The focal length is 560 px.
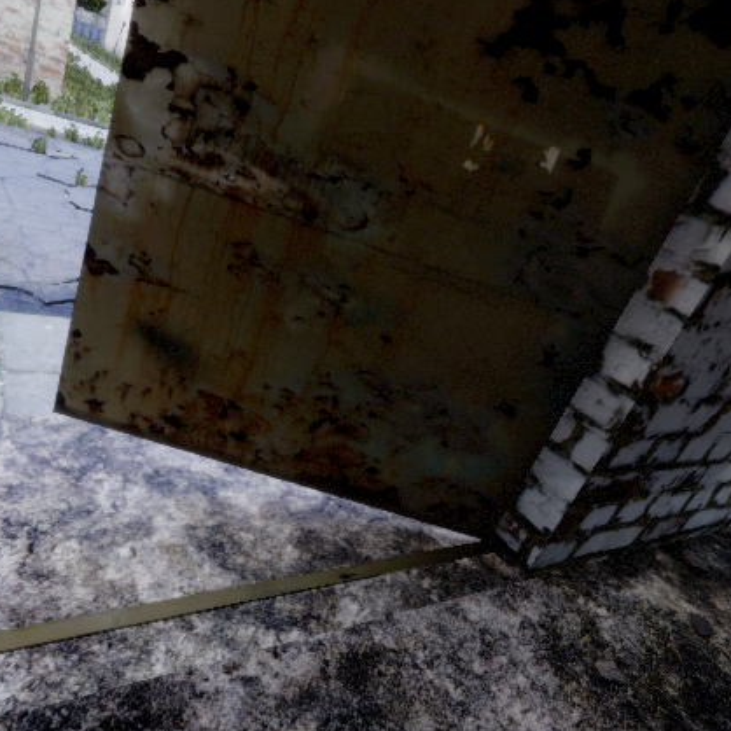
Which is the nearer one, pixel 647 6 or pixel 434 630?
pixel 647 6

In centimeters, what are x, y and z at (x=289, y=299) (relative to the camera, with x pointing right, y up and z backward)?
(-42, 36, -296)

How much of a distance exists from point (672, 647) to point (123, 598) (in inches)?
124

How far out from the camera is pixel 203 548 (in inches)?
112

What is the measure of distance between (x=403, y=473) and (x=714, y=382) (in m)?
1.88

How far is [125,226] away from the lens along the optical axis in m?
2.72

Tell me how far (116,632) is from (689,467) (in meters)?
3.67

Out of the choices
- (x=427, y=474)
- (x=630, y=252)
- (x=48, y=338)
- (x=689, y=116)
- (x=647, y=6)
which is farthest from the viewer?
(x=48, y=338)

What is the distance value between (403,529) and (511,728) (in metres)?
1.22

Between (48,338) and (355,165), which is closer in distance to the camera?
(355,165)

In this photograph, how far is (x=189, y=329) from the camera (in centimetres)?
299

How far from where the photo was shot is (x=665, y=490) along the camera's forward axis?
404 centimetres

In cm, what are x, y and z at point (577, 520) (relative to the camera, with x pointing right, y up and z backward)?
(123, -90, -351)

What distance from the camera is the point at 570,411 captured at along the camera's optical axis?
334 cm

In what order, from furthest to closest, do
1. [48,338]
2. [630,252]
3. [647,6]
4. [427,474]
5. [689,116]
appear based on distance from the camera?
[48,338]
[427,474]
[630,252]
[689,116]
[647,6]

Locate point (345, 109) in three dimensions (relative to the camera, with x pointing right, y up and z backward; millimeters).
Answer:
(-103, 1218, -2576)

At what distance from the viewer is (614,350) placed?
316 cm

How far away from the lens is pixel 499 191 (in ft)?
9.19

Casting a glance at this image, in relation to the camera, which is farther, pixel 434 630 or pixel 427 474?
pixel 427 474

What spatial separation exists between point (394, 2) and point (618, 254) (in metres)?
1.66

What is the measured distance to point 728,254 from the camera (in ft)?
9.06

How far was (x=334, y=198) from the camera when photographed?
275cm

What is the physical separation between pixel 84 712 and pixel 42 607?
1.56ft
